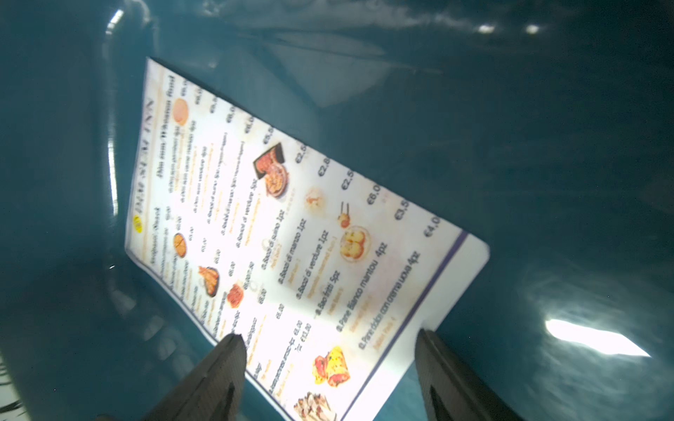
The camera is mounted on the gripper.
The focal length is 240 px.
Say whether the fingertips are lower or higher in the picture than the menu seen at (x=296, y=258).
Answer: lower
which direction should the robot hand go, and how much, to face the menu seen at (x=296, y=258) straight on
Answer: left 1.7cm, up 1.7cm
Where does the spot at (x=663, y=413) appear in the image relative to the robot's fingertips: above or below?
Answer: below
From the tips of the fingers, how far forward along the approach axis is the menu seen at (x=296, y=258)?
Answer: 2.9cm
